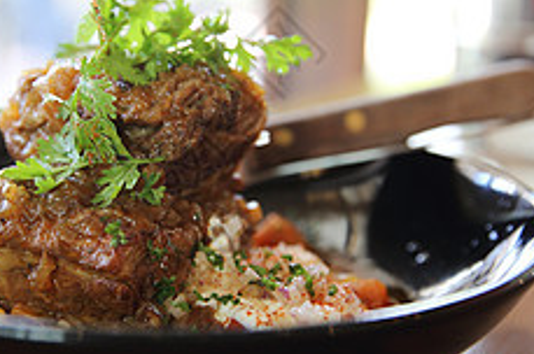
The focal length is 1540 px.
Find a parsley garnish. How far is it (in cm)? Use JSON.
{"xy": [136, 61], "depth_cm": 44.1}
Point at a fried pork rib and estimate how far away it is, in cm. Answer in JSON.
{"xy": [122, 231], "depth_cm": 41.9}
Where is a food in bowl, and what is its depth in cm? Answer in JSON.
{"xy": [129, 189], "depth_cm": 43.2}
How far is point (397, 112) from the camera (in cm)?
53.6
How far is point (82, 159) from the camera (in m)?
0.42
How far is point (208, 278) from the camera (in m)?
0.44
